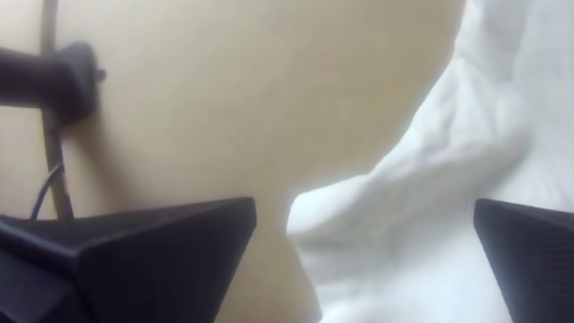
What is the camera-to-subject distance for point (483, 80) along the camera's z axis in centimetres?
13.0

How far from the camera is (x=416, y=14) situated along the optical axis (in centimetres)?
13.7

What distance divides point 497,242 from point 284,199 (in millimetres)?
93

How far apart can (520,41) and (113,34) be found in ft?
0.68

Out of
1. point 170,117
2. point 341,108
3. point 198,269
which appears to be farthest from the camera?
point 170,117

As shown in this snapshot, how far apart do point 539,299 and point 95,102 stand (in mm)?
213

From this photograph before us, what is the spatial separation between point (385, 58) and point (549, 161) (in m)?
0.09

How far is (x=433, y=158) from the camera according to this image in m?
0.13

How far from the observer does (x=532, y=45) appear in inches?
4.85

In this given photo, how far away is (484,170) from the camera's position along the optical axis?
131 millimetres

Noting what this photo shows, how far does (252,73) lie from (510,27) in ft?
0.38

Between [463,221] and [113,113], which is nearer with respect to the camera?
[463,221]

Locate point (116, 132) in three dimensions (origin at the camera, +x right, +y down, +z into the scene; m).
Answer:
(-0.093, -0.013, 0.177)

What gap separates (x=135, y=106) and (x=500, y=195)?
179mm

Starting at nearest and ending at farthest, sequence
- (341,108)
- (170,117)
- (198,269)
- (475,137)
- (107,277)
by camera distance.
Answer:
(107,277), (198,269), (475,137), (341,108), (170,117)

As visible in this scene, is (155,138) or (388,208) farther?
(155,138)

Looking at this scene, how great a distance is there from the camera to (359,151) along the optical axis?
14.8 cm

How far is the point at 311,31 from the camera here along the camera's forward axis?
0.15 m

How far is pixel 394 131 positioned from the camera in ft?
0.47

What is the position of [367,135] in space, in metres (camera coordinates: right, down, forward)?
(0.034, -0.011, 0.147)

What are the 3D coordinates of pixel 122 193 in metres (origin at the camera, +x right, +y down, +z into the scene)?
(-0.090, 0.019, 0.180)

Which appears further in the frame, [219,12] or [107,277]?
[219,12]

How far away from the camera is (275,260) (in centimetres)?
16.2
